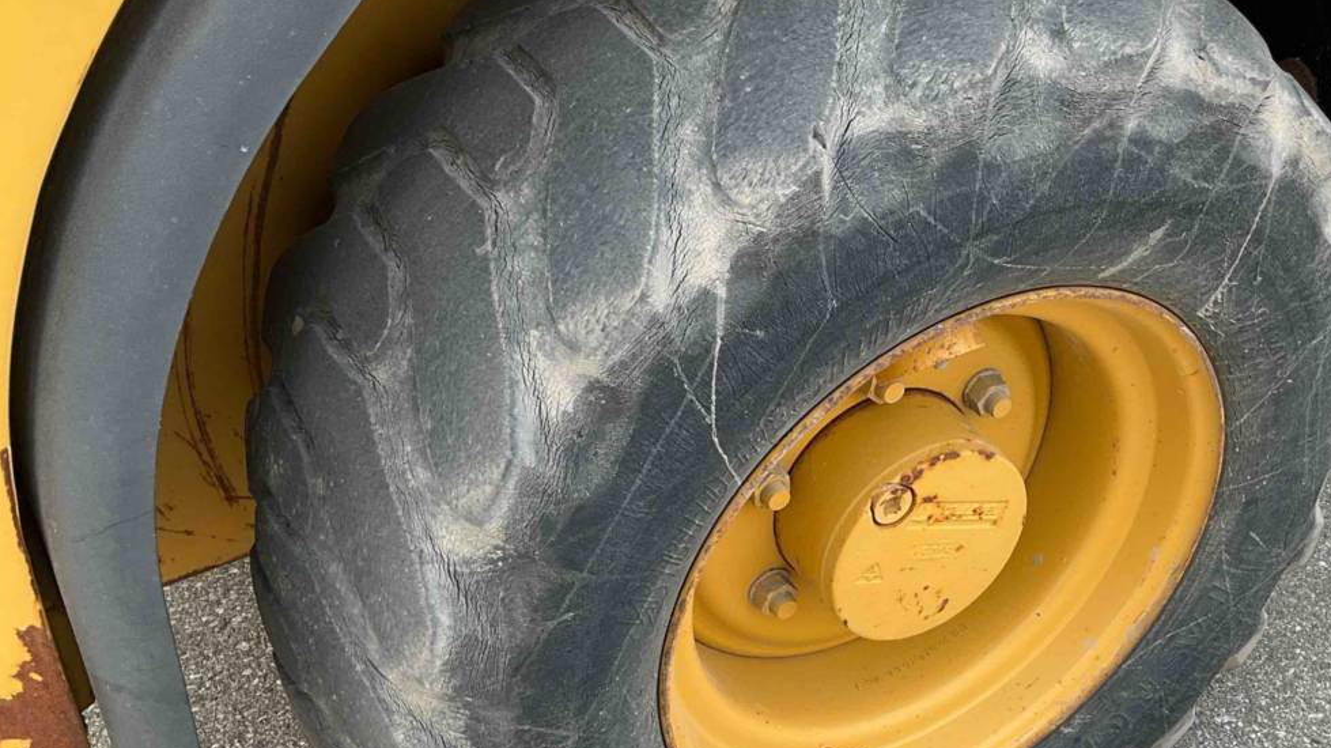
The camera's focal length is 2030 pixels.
I'd like to know the distance between the wheel hub cap @ <902, 516> and the yellow wheel rim @ <944, 563>. (Unit: metres)
Answer: roughly 0.07 m
Tell me the distance from the camera to the yellow wheel rim. (Unit: metres)
Answer: roughly 1.63 m
Which sits further from the lens, the black tire @ <719, 310> or the wheel hub cap?
Answer: the wheel hub cap
how far away is the spot at pixel <664, 299> from the black tire @ <719, 310>
(Unit: metres)
Answer: roughly 0.04 m
In terms of depth, which comes first from the camera: the spot at pixel <199, 467> or the spot at pixel <664, 299>?
Answer: the spot at pixel <664, 299>
Between the spot at pixel <199, 467> and the spot at pixel <22, 301>, how far is it (metres)?
Answer: roughly 0.44 m
